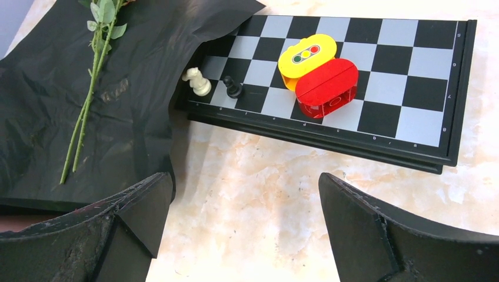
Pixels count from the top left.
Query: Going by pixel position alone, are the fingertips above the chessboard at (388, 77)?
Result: no
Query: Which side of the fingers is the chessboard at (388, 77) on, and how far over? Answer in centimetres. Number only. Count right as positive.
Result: 15.1
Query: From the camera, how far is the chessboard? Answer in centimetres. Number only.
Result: 26.6
